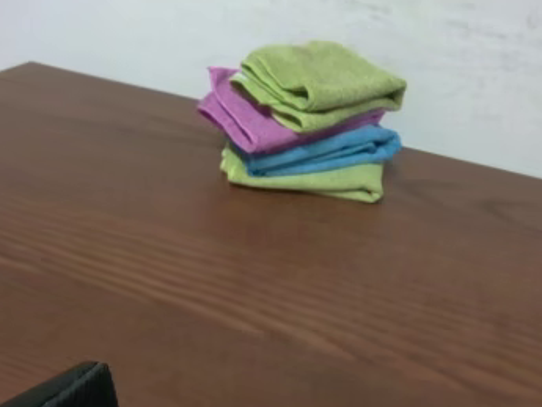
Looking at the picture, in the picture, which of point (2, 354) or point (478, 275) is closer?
point (2, 354)

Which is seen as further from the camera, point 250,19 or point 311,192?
point 250,19

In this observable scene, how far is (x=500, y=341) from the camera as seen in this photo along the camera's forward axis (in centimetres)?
33.8

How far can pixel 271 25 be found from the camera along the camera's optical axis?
638 mm

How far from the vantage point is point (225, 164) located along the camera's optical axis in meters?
0.490

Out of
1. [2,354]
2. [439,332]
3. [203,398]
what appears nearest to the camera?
[203,398]

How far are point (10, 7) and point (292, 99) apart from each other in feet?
1.690

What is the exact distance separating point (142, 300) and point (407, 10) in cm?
43.4

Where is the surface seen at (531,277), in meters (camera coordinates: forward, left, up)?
(0.403, -0.220, -0.062)

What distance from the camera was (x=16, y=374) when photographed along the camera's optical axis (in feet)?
0.987

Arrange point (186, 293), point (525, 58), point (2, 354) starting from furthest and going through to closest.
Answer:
point (525, 58) > point (186, 293) > point (2, 354)

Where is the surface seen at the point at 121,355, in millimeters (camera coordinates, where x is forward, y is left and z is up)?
(315, 86, -90)

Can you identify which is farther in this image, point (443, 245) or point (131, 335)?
point (443, 245)

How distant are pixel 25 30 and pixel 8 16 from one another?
29mm

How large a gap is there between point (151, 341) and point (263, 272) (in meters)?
0.098

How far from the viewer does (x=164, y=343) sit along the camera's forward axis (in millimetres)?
325

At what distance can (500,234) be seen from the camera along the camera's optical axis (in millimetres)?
457

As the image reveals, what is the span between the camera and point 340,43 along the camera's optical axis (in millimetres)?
616

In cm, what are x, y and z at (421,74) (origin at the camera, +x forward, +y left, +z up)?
(59.6, -18.1, 15.5)

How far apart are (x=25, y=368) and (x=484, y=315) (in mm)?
300

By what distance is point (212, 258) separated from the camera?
40.0 centimetres

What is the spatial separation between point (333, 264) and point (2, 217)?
0.259 m

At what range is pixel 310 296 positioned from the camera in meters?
0.369
